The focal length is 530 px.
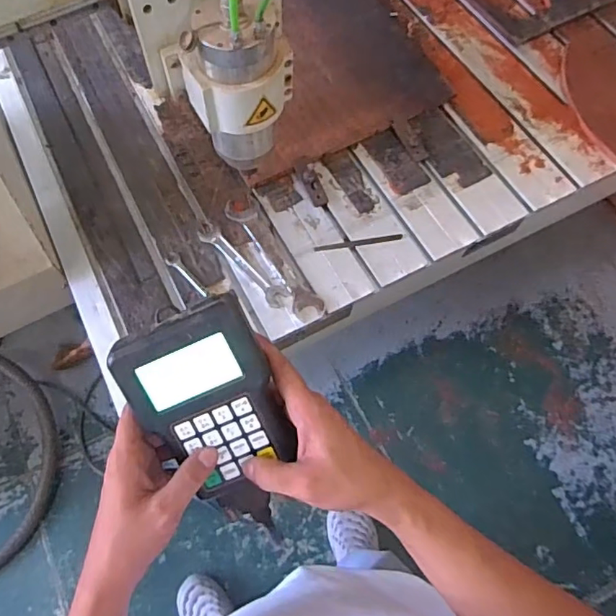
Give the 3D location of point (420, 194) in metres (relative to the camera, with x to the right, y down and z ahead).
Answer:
(0.192, -0.204, 0.952)

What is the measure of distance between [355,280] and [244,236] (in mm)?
201

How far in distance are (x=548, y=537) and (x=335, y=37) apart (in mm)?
1309

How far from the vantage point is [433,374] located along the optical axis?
161.8 centimetres

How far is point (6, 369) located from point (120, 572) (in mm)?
1346

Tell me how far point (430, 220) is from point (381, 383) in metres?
0.759

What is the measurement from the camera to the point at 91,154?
954 millimetres

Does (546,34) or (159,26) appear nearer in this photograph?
(159,26)

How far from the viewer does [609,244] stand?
173.0cm

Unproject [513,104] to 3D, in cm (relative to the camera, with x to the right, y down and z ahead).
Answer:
(38.0, -38.8, 103.1)

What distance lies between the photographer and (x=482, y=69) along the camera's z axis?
1.062 metres

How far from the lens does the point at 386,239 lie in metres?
0.910

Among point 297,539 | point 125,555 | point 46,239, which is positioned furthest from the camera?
point 297,539

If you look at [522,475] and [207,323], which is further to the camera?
[522,475]

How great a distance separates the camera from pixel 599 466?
1538 mm

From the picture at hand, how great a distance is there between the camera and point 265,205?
927 millimetres

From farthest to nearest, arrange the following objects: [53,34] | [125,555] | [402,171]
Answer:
[53,34] > [402,171] > [125,555]

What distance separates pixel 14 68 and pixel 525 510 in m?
1.617

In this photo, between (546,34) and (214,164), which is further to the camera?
(546,34)

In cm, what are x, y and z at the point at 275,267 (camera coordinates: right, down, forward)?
(-5.9, -7.0, 88.3)

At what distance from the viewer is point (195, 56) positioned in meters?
0.638

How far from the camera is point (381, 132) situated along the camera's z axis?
3.238 feet

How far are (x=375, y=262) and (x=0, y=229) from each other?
1.965 feet
